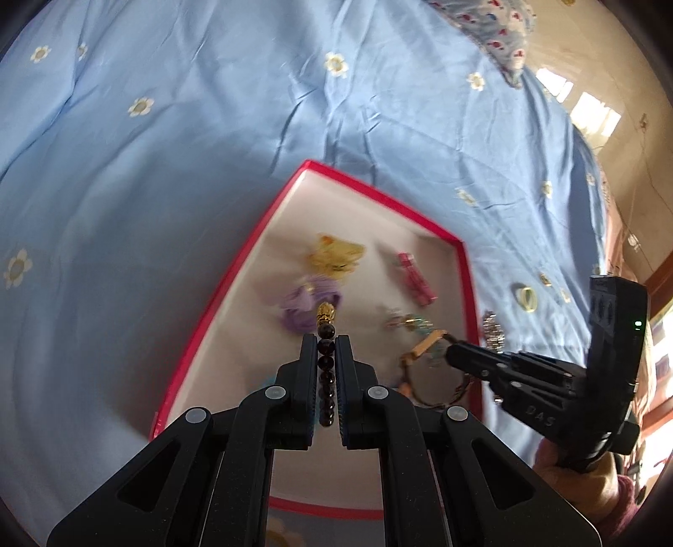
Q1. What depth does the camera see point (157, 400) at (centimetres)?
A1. 11.9 centimetres

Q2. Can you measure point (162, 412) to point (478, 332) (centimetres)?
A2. 25.0 centimetres

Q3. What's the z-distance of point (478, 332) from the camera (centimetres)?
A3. 20.7 centimetres

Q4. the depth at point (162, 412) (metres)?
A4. 0.096 metres

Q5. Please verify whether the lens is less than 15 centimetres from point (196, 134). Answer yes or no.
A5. No

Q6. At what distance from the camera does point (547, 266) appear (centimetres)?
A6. 42.7 centimetres

